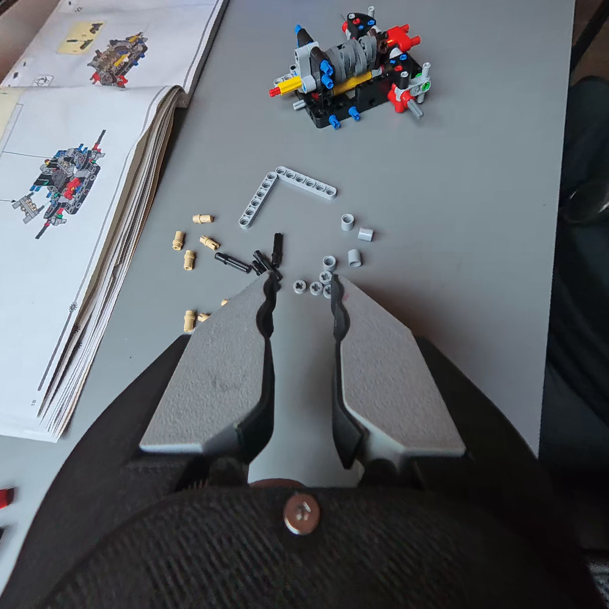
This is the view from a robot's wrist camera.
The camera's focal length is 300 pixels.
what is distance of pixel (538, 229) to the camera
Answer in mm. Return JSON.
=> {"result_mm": 175}
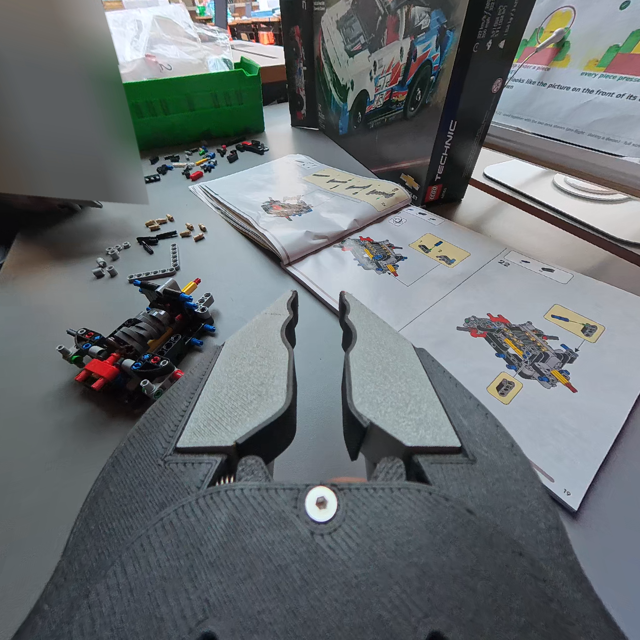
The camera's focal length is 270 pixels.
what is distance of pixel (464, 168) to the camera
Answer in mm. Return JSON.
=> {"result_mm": 317}
